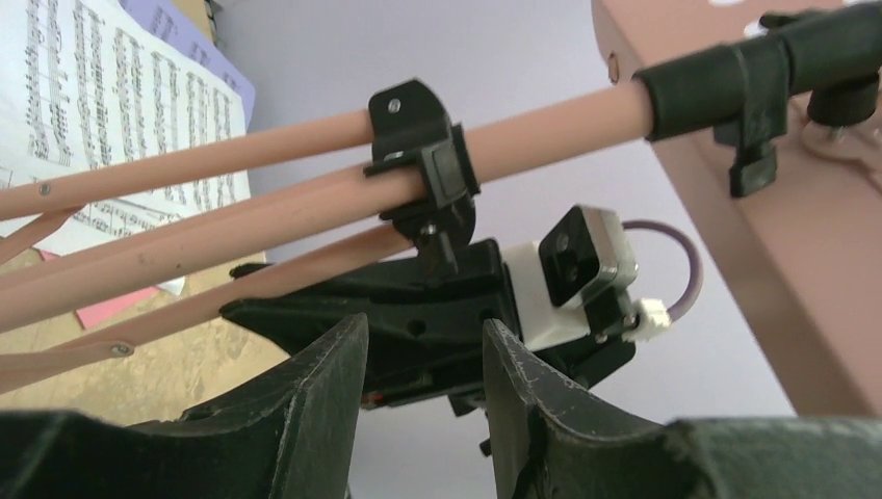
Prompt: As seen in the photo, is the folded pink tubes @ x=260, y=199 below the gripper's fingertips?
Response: no

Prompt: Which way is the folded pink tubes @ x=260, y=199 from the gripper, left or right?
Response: left

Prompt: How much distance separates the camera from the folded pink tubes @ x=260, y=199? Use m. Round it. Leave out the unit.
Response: 0.14

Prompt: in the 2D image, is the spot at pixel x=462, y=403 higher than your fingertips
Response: no

